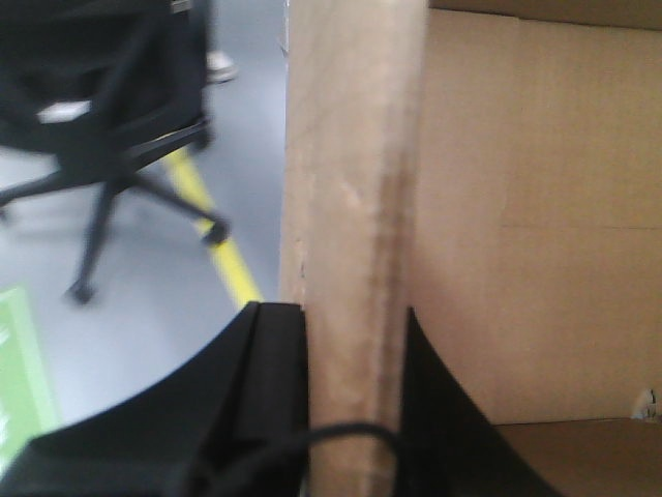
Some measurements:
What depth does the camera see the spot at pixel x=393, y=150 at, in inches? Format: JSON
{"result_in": 3}
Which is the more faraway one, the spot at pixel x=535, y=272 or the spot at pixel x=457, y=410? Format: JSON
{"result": "spot at pixel x=535, y=272"}
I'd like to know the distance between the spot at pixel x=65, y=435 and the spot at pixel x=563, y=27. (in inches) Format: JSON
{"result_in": 13}
